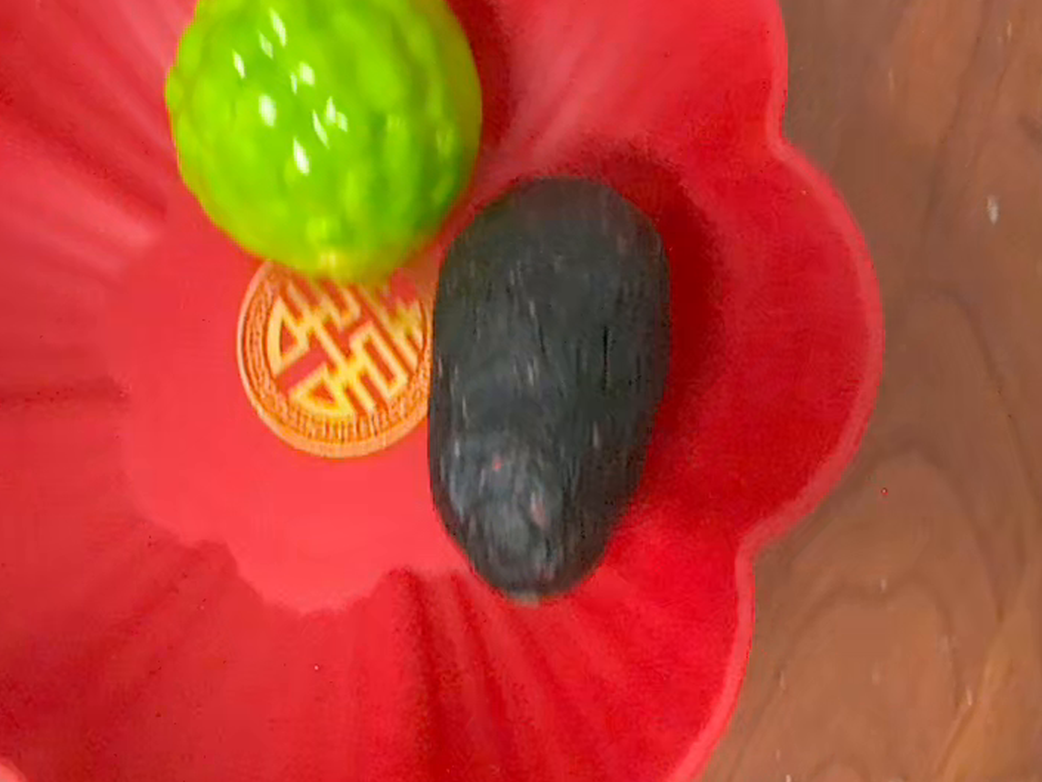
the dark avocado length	8.7 centimeters
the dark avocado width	5.0 centimeters
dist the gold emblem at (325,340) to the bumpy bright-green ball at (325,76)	7.9 centimeters
